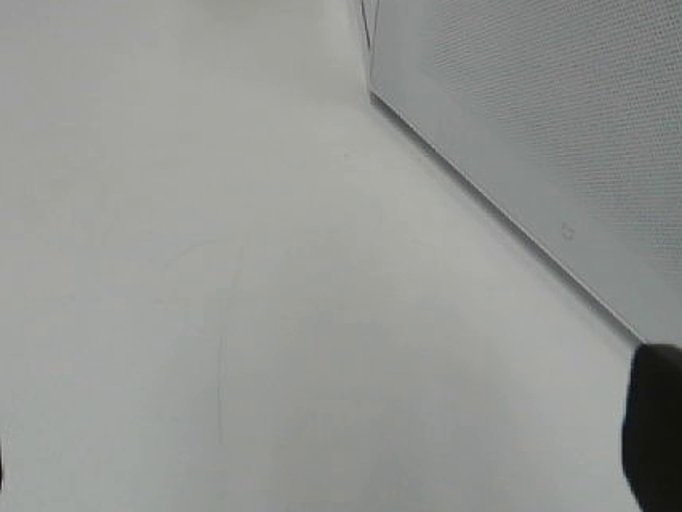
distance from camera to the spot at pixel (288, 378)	39.5 centimetres
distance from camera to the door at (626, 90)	34.4 centimetres
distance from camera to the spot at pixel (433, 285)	43.5 centimetres
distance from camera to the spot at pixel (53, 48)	55.6 centimetres
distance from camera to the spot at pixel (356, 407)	38.7 centimetres
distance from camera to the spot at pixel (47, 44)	55.8 centimetres
